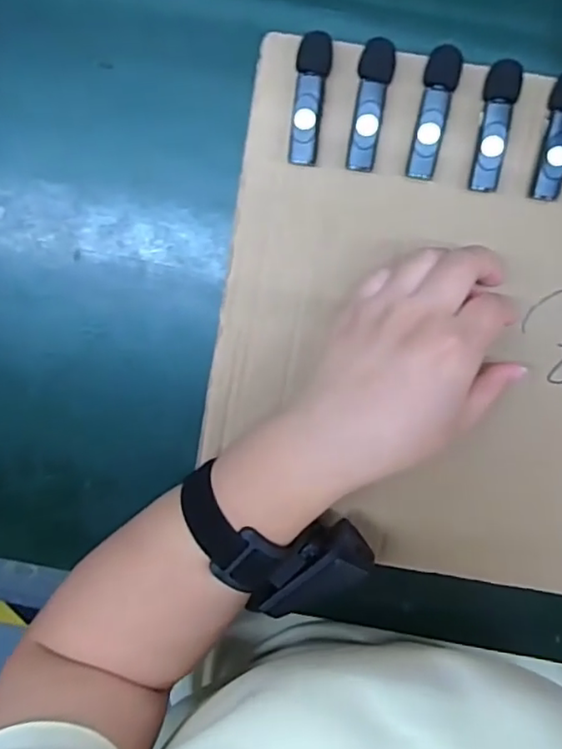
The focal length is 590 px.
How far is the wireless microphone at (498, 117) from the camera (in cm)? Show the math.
Edge pixels: (509, 58), (476, 192)
Real size across the view ≈ 7.4 cm
Size in the image = √((509 - 476)² + (192 - 58)²) = 138 px
Depth = focal length · real size / size in the image = 590 · 7.4 / 138 = 31.6 cm
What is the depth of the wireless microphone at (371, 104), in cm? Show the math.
Edge pixels: (383, 37), (354, 170)
Real size across the view ≈ 7.4 cm
Size in the image = √((383 - 354)² + (170 - 37)²) = 136 px
Depth = focal length · real size / size in the image = 590 · 7.4 / 136 = 32.1 cm
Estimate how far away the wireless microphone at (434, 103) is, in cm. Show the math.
Edge pixels: (449, 45), (416, 179)
Real size across the view ≈ 7.5 cm
Size in the image = √((449 - 416)² + (179 - 45)²) = 138 px
Depth = focal length · real size / size in the image = 590 · 7.5 / 138 = 32.1 cm
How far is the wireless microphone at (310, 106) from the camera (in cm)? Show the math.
Edge pixels: (317, 31), (302, 165)
Real size across the view ≈ 7.3 cm
Size in the image = √((317 - 302)² + (165 - 31)²) = 135 px
Depth = focal length · real size / size in the image = 590 · 7.3 / 135 = 31.9 cm
